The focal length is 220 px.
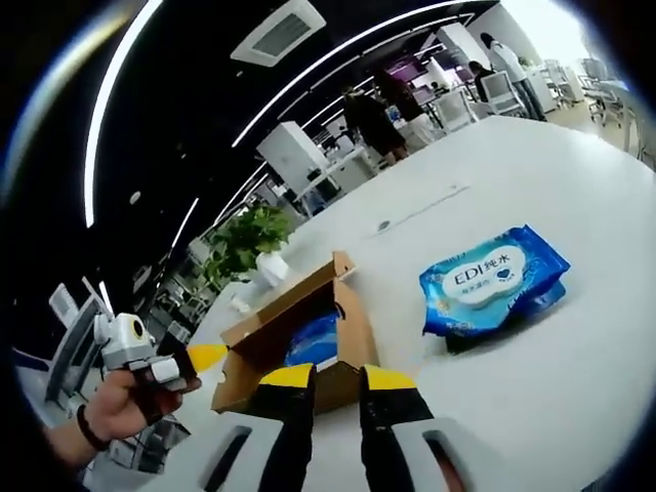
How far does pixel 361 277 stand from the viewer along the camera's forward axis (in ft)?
1.47

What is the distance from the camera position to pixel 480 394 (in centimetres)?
14.7

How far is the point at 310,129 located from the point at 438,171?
248.98 inches

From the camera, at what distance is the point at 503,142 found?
1.389 ft

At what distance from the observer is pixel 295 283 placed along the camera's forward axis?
0.67 meters

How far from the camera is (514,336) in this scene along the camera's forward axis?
161mm

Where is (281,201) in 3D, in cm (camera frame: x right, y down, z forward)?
(-156.4, -176.3, 575.5)

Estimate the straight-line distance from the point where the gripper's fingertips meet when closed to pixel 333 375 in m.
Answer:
0.10

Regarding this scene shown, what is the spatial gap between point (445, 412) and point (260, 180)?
6453 millimetres

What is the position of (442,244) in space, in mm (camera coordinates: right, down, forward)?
(184, -35, 349)

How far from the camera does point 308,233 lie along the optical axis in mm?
1066

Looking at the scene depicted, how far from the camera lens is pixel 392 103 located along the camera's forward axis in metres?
2.08

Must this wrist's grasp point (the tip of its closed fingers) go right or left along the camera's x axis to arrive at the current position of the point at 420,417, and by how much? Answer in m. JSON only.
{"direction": "right", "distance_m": 0.018}

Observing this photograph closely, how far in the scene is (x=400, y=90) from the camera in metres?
1.92

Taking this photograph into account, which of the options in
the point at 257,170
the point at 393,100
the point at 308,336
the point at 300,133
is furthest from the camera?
the point at 257,170

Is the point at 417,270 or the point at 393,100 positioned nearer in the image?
the point at 417,270

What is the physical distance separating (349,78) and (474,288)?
6.55 m

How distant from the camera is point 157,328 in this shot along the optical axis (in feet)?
12.97

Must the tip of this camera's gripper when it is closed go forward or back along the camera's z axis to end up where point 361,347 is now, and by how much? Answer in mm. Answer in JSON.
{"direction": "forward", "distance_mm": 115}

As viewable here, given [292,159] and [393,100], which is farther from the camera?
[292,159]

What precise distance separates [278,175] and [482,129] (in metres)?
5.76

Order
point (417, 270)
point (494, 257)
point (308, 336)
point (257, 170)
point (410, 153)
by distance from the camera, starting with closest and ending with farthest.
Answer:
1. point (494, 257)
2. point (308, 336)
3. point (417, 270)
4. point (410, 153)
5. point (257, 170)

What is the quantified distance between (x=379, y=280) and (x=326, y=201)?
14.131 ft

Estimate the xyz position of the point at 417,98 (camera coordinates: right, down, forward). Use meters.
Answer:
(1.185, -2.447, 2.352)

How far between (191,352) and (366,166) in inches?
137.54

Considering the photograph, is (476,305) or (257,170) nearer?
(476,305)

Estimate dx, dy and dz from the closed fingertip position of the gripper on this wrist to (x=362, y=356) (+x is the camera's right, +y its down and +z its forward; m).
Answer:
(0.017, 0.049, 0.102)
